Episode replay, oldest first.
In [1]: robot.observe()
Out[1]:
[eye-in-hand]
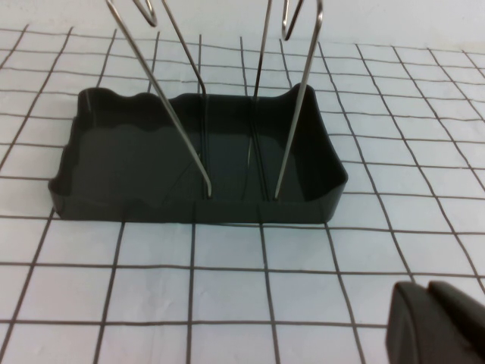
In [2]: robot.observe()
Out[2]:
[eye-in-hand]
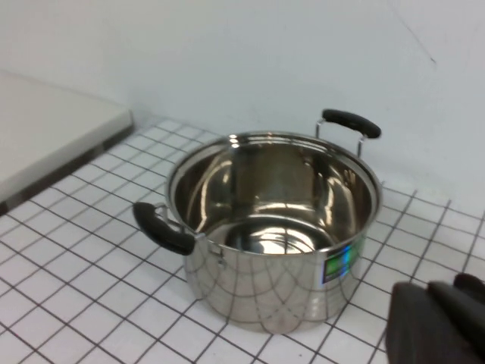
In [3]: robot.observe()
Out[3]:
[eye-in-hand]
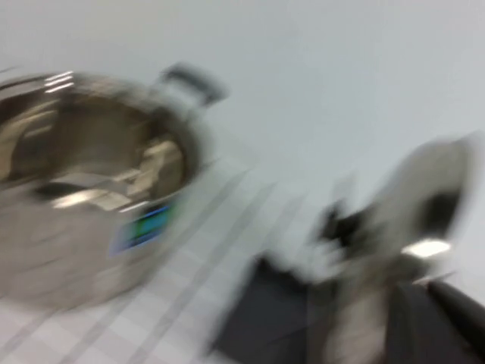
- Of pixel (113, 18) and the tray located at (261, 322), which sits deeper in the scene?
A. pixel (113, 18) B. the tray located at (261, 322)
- A.
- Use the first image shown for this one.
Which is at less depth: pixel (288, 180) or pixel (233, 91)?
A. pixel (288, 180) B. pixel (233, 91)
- A.
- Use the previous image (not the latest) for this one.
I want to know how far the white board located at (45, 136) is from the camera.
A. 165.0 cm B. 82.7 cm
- B.
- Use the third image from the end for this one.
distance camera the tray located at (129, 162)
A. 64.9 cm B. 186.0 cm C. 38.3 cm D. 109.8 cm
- C.
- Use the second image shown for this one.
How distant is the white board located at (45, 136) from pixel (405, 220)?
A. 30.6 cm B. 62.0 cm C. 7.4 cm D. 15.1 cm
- B.
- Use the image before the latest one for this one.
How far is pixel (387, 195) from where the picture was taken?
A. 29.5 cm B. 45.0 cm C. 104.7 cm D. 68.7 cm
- D.
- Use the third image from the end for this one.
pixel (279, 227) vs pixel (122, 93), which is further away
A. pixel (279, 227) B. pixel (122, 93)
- B.
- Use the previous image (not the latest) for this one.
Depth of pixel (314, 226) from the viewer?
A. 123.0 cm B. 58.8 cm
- B.
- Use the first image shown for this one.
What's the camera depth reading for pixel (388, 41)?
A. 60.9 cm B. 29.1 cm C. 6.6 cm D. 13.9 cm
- A.
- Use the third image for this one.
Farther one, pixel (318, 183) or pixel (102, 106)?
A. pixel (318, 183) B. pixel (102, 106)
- A.
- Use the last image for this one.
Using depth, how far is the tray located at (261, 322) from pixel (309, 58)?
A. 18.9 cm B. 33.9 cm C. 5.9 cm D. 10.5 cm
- B.
